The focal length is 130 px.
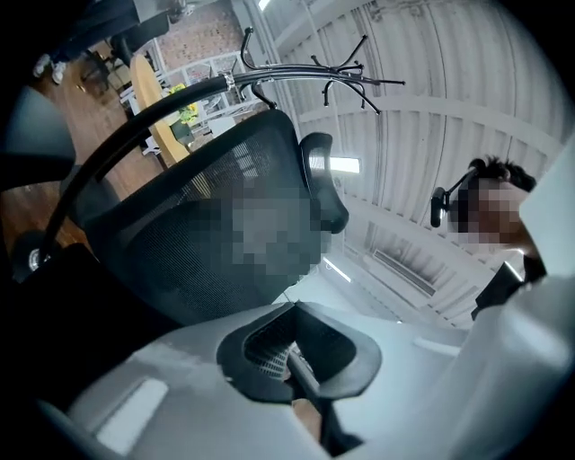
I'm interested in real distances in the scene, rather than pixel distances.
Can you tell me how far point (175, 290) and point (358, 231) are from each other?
9.021 feet

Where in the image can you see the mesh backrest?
[162, 243]

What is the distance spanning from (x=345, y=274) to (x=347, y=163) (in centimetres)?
257.5

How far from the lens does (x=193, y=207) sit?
20.4 cm

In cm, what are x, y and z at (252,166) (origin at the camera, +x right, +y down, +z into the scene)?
(-8.0, -14.0, 26.3)

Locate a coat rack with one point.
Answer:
(305,76)

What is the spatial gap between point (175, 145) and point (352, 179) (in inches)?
89.00

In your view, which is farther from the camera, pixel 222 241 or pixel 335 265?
pixel 335 265

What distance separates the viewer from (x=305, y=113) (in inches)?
71.56

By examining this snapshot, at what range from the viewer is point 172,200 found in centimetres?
17.7

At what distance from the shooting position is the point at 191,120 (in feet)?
1.35

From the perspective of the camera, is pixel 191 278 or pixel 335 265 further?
pixel 335 265

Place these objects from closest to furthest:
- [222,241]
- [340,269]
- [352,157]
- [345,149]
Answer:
[222,241]
[352,157]
[345,149]
[340,269]

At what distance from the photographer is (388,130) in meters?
1.19

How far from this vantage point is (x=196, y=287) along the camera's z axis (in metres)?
0.24

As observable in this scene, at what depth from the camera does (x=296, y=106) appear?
1.85 m

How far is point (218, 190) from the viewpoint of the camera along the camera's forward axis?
229 millimetres

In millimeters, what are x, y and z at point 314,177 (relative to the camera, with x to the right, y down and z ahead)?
(69, -162, 375)

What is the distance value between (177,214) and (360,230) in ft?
8.87
